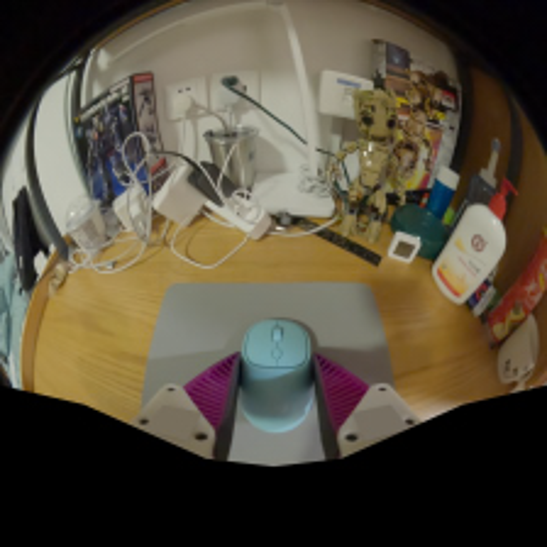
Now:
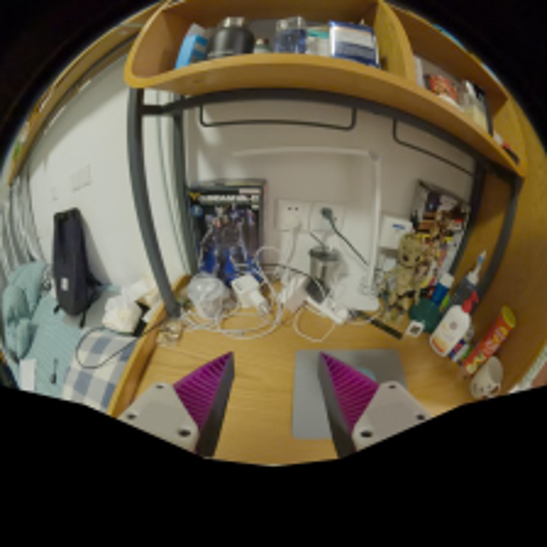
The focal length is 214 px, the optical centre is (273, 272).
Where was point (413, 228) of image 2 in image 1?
[376, 87]
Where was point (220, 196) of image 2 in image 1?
[96, 105]
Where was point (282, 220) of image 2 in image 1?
[172, 109]
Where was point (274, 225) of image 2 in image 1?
[166, 118]
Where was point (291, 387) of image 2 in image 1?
[148, 351]
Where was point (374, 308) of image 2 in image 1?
[326, 213]
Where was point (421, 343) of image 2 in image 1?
[418, 275]
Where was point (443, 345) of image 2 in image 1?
[458, 282]
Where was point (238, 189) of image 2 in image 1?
[109, 89]
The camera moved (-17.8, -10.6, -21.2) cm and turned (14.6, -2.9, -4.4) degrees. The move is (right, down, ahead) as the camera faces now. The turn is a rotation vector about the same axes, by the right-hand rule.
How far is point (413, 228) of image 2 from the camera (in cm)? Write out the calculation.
Match in image 1: (376, 87)
Lens distortion: too large to triangulate
Depth by eye ~ 48.7 cm
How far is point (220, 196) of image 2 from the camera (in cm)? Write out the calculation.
Match in image 1: (96, 105)
Lens distortion: too large to triangulate
Depth by eye ~ 47.0 cm
